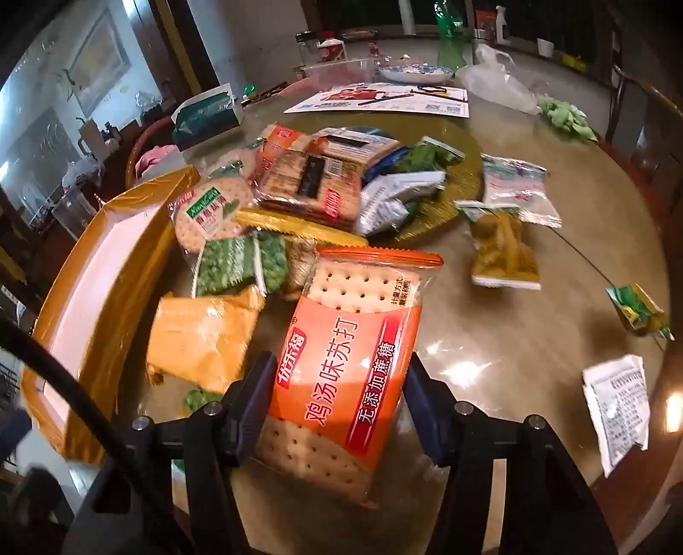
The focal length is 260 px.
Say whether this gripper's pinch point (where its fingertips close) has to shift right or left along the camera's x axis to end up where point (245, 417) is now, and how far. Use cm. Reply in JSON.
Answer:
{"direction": "left", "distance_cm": 3.2}

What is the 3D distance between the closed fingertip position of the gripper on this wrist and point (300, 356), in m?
0.025

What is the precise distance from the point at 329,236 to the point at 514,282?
11.4 cm

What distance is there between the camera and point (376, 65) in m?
0.436

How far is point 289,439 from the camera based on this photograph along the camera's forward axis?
0.315ft

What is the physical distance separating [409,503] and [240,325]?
13.6 cm

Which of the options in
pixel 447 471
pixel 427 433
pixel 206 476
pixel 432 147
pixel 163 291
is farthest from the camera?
pixel 163 291

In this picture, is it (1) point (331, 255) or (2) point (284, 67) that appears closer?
(1) point (331, 255)

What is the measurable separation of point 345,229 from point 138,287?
170 millimetres

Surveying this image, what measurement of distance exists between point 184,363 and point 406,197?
170 mm

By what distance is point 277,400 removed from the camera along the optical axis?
105 mm

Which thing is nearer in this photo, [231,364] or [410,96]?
[231,364]

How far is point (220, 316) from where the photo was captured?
13.1cm

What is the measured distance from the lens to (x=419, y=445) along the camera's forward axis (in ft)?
0.406

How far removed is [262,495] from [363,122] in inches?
16.21

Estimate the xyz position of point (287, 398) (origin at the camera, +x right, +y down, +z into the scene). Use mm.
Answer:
(-22, 47, 104)

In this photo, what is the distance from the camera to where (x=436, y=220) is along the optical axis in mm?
188

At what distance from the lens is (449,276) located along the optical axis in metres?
0.179

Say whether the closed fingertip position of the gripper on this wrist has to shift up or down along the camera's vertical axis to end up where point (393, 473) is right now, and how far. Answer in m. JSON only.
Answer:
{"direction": "down", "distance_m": 0.065}

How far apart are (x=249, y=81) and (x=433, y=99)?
5.380 feet

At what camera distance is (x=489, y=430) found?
0.062 meters

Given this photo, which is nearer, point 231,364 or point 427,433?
point 427,433

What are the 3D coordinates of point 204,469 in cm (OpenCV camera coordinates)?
(-3.4, 4.6, 4.9)

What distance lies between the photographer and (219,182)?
195 mm

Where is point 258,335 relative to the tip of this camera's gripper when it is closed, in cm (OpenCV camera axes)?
(-5.9, -0.3, 5.3)

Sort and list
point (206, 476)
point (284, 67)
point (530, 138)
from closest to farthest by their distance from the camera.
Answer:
1. point (206, 476)
2. point (530, 138)
3. point (284, 67)

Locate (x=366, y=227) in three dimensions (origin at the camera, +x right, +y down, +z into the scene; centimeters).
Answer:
(1.7, -3.8, 16.1)
